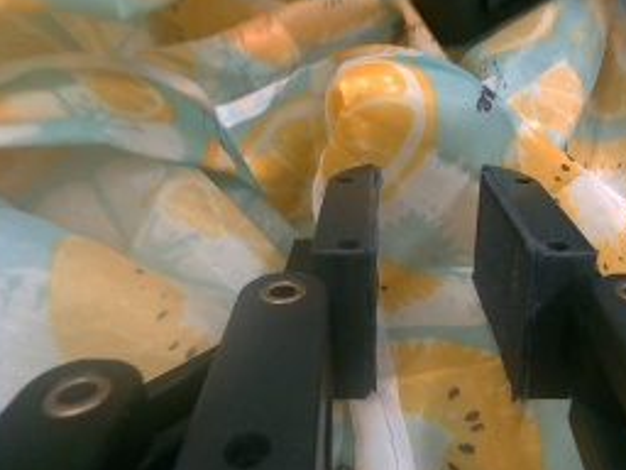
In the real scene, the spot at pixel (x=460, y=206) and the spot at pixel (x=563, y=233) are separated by 25 millimetres, point to point.
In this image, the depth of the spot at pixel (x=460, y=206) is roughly 101 millimetres.
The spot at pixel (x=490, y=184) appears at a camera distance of 89 millimetres.
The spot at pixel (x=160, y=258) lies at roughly 106 millimetres from the camera.
